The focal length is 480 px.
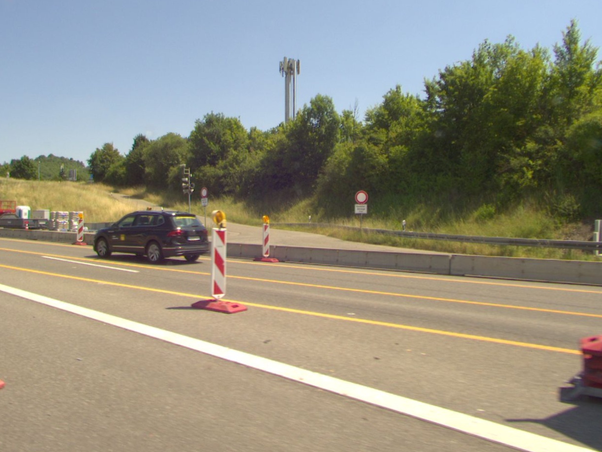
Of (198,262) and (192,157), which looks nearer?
(198,262)

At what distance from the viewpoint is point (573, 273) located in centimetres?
1244

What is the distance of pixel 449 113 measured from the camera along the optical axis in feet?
114

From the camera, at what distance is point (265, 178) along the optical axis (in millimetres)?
54621

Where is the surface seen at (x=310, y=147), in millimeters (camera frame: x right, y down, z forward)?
(851, -7662, 49010)

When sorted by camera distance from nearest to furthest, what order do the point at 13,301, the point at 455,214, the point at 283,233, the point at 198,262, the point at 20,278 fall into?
the point at 13,301, the point at 20,278, the point at 198,262, the point at 455,214, the point at 283,233

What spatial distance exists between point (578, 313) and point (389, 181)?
30.7m

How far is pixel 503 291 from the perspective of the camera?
10909 mm

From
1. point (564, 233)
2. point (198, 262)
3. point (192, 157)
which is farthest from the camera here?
point (192, 157)

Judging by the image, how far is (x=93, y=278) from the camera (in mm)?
11318

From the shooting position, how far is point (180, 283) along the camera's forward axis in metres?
10.7

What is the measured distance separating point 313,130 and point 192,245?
36.2 metres

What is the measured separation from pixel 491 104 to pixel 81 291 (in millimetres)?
30173

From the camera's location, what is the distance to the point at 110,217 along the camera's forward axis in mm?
47836

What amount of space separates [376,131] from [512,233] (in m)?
18.0

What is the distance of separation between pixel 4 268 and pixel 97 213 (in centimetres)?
4094

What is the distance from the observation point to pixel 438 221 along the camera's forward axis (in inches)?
1157

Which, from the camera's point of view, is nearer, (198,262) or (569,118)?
(198,262)

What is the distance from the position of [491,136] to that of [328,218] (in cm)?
1438

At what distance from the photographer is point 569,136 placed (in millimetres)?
26743

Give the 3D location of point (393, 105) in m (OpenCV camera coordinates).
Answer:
(7.81, -9.93, 41.92)

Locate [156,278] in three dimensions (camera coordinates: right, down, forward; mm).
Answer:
(-3471, 1218, 11377)

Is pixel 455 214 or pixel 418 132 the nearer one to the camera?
pixel 455 214
